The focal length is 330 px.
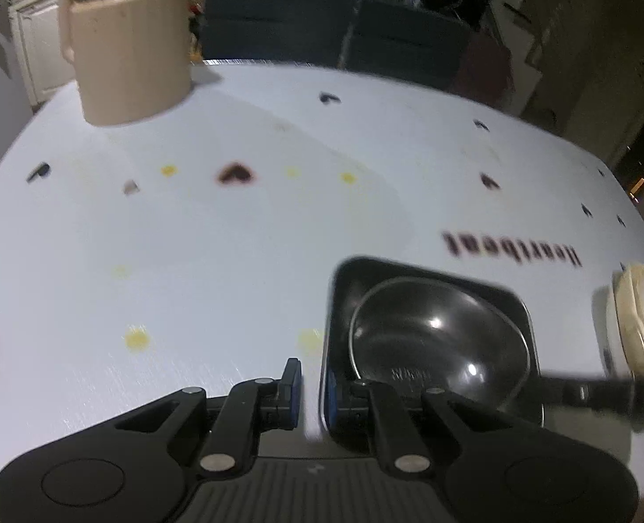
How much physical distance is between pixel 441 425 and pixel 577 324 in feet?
0.984

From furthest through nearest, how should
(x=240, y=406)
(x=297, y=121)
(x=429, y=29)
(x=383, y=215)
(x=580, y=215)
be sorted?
1. (x=429, y=29)
2. (x=580, y=215)
3. (x=297, y=121)
4. (x=383, y=215)
5. (x=240, y=406)

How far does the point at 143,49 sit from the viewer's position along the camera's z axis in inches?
9.52

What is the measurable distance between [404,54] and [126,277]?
3.051ft

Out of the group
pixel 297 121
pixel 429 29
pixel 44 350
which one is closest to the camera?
pixel 44 350

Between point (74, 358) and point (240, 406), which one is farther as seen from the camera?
point (74, 358)

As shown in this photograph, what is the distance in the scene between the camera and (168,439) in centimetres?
6.2

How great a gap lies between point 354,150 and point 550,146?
0.473m

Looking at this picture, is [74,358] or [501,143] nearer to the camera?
[74,358]

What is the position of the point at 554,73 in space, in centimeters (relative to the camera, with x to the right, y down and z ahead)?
(193.4, -163.8, 191.2)

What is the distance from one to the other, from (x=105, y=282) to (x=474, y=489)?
231mm

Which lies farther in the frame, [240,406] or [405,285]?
[405,285]

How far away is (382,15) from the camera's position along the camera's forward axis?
68.3cm

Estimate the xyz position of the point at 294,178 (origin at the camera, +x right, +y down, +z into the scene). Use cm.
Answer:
(-2.3, -7.3, 28.3)

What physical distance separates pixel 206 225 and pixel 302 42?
71.4cm

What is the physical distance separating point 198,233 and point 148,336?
0.085 m

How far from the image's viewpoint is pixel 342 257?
0.796 ft

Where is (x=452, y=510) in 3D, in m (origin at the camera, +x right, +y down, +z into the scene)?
(0.023, 0.042, 0.042)

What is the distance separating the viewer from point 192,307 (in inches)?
7.71

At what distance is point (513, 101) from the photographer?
1973 mm

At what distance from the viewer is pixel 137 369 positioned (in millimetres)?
164

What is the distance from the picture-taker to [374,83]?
452mm

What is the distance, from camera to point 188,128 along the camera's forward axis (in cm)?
30.4
